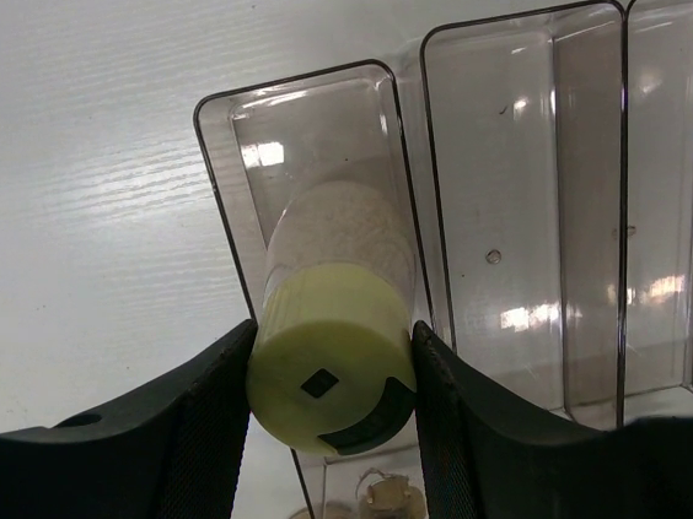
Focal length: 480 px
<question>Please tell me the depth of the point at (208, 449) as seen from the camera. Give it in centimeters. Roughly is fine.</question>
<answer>9 centimeters</answer>
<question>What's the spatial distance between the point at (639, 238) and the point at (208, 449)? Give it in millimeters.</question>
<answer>267 millimeters</answer>
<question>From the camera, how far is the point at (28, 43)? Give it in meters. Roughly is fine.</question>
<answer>0.23 meters</answer>
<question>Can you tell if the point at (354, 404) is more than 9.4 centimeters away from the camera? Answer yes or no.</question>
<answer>yes</answer>
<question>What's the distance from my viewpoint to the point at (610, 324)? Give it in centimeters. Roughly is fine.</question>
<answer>29 centimeters</answer>
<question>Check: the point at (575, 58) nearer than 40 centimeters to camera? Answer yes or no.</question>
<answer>yes</answer>
